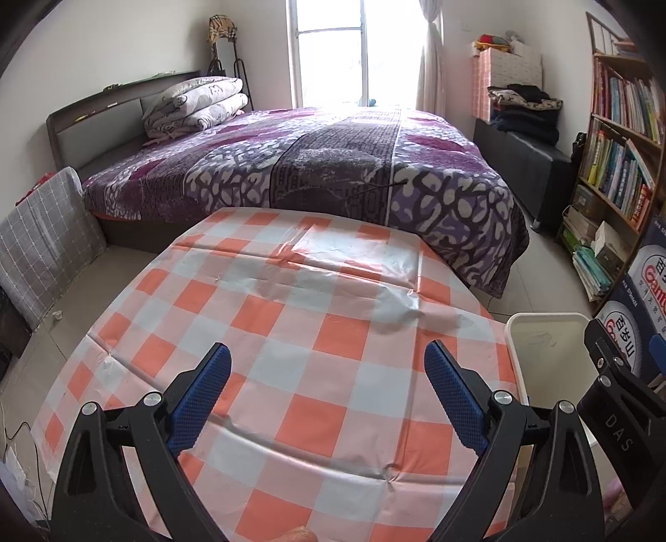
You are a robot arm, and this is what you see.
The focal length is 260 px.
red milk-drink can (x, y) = no red milk-drink can in this image
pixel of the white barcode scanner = white barcode scanner not visible
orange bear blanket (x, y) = no orange bear blanket visible
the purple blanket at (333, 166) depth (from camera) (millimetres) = 500
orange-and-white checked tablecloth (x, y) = (291, 316)
